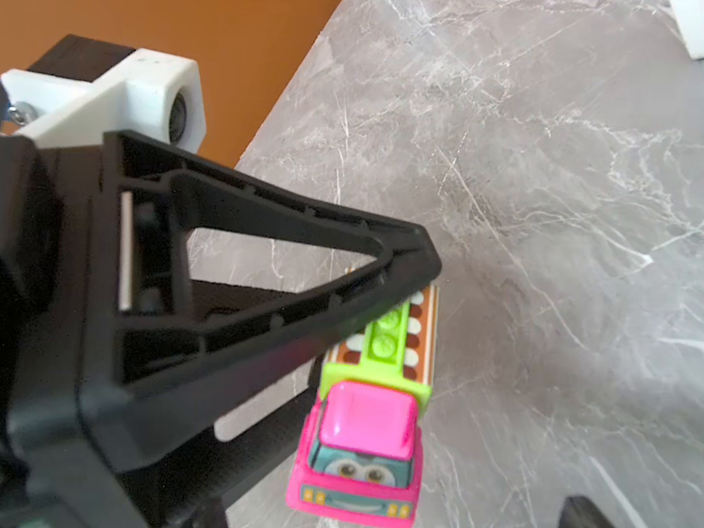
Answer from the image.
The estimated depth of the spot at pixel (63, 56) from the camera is 16.8 cm.
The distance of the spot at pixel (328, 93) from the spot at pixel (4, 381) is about 40.6 cm.
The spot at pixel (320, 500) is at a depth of 11.8 cm.
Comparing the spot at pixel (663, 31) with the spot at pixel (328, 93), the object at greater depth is the spot at pixel (328, 93).
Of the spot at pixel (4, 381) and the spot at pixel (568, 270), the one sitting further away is the spot at pixel (568, 270).
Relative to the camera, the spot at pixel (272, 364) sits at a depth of 9.9 cm.
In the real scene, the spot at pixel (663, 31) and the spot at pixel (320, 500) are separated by 23.1 cm, point to point.
